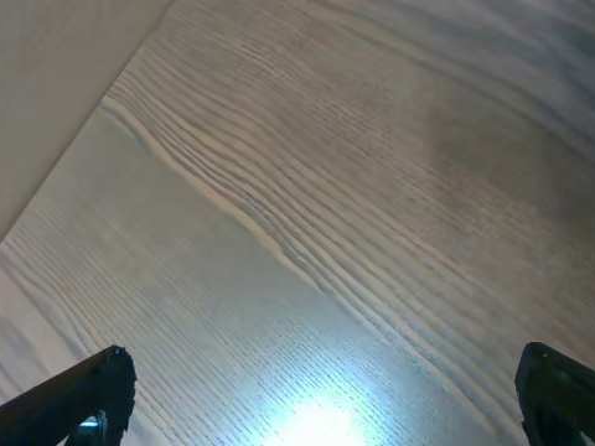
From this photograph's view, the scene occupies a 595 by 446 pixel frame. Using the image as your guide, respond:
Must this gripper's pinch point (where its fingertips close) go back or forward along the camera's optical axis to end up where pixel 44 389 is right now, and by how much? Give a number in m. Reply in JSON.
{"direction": "back", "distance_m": 0.023}

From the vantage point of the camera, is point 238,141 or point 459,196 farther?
point 238,141

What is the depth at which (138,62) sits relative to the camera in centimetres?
41.8

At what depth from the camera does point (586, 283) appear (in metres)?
0.265

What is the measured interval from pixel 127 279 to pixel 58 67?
0.209 meters

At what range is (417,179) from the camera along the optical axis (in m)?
0.312

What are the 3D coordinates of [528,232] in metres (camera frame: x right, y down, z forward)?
(0.167, 0.007, 0.281)

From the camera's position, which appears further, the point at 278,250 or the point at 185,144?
the point at 185,144

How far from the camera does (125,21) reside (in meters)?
0.404

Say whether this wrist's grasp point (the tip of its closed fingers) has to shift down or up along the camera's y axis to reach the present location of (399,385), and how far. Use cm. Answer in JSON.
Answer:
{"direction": "down", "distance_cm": 8.6}

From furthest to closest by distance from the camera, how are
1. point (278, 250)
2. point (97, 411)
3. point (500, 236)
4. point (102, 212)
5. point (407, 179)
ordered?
1. point (102, 212)
2. point (278, 250)
3. point (407, 179)
4. point (500, 236)
5. point (97, 411)

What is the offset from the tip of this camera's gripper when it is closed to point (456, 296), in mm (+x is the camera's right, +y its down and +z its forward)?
(113, 20, 194)

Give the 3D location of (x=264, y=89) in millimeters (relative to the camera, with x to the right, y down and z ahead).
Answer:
(-29, -121, 367)

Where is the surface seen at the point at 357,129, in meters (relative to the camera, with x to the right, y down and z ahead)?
(0.050, -0.078, 0.333)

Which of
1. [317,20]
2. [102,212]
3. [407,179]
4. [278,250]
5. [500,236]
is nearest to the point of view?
[500,236]

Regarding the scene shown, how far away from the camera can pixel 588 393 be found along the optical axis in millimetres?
68

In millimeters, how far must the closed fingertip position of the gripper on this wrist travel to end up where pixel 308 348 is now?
231

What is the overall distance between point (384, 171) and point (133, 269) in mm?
245

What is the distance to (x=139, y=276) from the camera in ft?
1.234

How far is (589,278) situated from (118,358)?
29.7 cm

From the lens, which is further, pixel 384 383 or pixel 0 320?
pixel 0 320

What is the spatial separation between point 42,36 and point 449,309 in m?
0.414

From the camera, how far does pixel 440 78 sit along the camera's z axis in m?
0.318

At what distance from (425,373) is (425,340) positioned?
24mm

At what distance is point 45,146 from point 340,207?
0.311 metres

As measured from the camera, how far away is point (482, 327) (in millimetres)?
281

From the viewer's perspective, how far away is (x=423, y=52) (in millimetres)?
326
